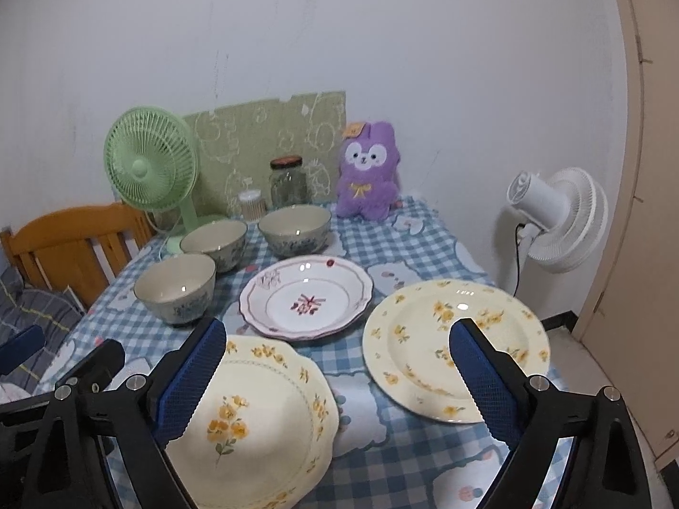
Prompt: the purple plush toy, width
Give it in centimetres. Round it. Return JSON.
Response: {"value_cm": 12}

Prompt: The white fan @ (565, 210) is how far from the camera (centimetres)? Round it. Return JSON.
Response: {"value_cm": 56}

